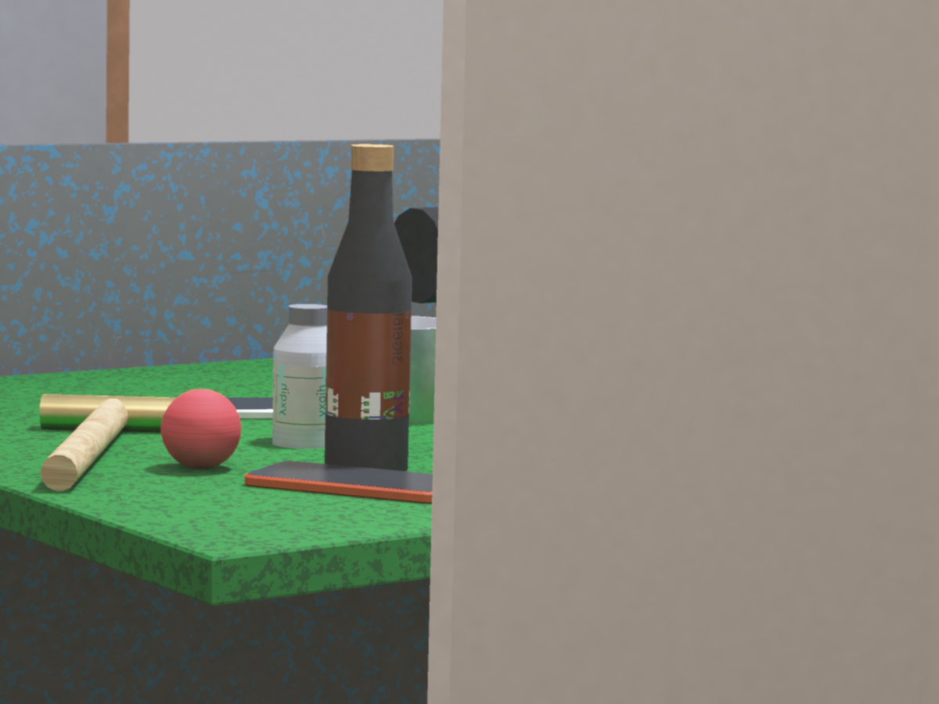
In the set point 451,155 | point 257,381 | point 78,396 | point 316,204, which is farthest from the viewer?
point 316,204

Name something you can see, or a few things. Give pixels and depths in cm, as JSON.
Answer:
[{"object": "hammer", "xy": [93, 430], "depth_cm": 198.9}, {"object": "phone", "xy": [344, 481], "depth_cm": 189.7}]

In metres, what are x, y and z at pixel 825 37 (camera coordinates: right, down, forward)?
(0.200, -0.177, 1.566)

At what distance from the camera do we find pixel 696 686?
5.136 feet

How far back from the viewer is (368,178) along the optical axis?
196.0 cm

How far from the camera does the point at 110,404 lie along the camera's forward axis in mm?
2107

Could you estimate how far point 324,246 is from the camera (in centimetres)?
263.0

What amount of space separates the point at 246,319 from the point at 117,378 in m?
0.194

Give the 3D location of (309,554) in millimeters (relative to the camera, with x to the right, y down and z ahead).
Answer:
(-98, 125, 1714)

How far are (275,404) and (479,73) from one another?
70.3 centimetres

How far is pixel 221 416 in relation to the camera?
1956mm

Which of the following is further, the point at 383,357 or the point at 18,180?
the point at 18,180

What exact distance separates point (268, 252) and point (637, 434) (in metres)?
1.120

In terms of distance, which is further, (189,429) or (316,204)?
(316,204)

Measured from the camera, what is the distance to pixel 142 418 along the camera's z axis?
6.977 feet

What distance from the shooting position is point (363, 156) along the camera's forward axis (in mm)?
1958

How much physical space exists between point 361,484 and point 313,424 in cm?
19.9

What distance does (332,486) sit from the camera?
6.197 feet
